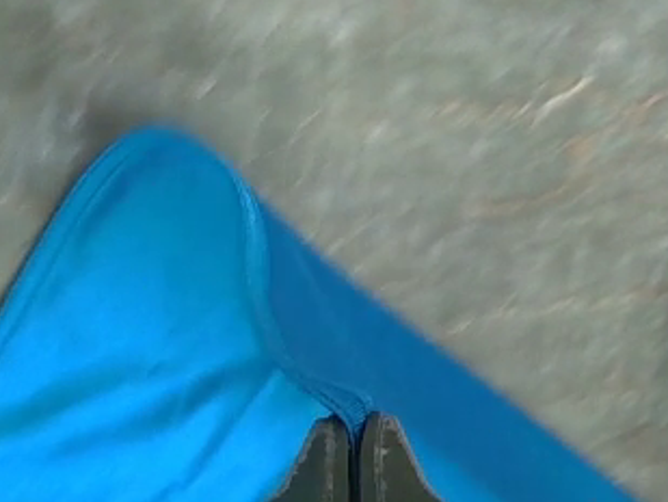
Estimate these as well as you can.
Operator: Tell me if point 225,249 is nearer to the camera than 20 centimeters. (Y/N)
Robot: N
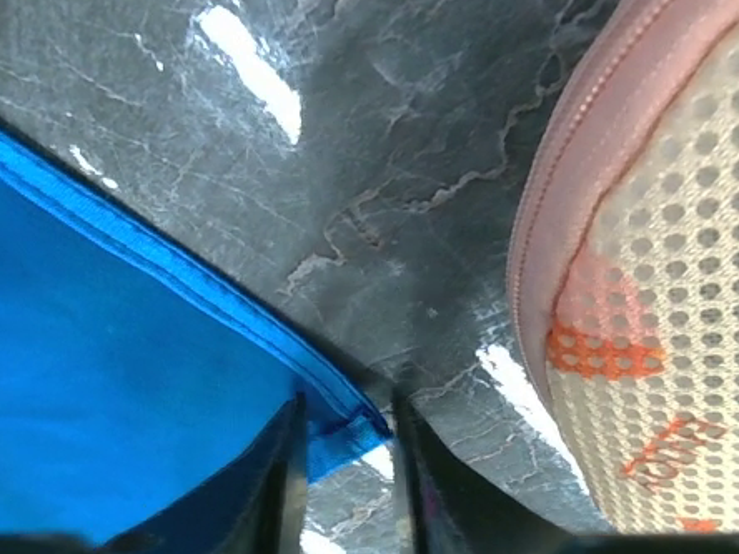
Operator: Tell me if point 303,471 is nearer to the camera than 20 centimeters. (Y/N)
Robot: Y
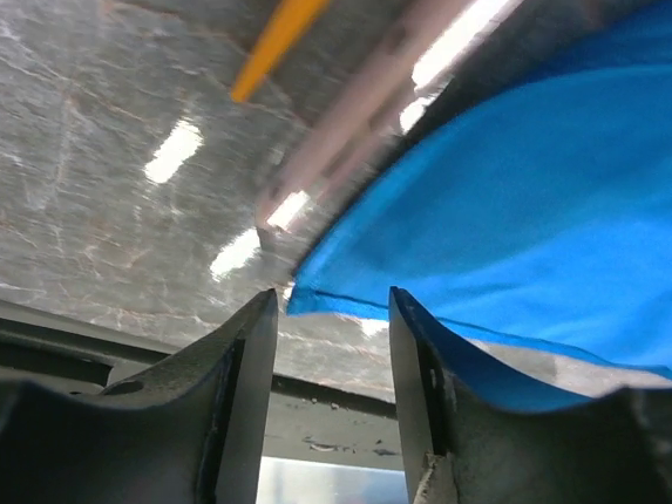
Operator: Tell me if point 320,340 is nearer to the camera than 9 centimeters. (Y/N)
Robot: N
